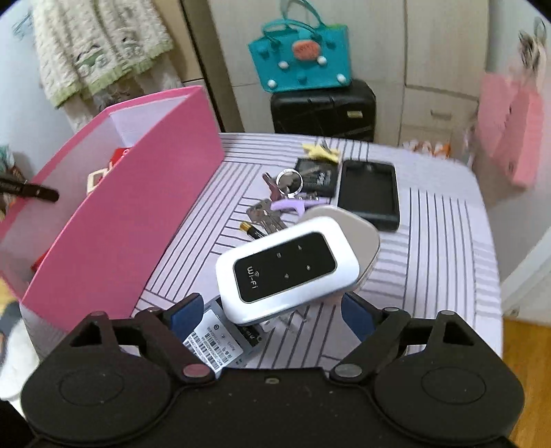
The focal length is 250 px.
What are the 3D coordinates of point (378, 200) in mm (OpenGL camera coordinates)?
(106, 39, -238)

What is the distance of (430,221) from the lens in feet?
0.75

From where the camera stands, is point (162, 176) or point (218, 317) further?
point (162, 176)

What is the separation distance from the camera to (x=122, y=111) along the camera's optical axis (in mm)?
319

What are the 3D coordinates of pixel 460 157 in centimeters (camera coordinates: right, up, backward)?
(79.1, 34.6, -82.0)

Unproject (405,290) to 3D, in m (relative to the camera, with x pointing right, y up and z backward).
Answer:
(0.114, -0.043, -0.195)

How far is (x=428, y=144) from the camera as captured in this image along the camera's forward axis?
3.073 ft

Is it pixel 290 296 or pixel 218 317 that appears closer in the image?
pixel 290 296

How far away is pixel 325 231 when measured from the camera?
18.9 cm

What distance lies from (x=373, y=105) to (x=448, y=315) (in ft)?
2.70

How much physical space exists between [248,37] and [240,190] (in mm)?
846

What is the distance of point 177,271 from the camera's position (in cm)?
24.4

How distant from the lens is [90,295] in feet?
0.55

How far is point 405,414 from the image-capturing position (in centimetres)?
3.9

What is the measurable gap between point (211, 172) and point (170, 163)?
0.269 ft

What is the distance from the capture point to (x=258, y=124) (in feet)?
3.56

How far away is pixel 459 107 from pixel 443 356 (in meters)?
1.17

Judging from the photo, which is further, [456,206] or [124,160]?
[456,206]

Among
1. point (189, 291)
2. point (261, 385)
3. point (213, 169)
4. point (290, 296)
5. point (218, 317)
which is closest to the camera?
point (261, 385)

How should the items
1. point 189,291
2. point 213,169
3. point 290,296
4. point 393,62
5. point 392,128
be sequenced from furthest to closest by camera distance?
point 392,128, point 393,62, point 213,169, point 189,291, point 290,296

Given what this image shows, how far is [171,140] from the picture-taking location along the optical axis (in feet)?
0.77

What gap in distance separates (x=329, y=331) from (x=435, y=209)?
178 mm

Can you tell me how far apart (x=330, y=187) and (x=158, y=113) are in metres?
0.26
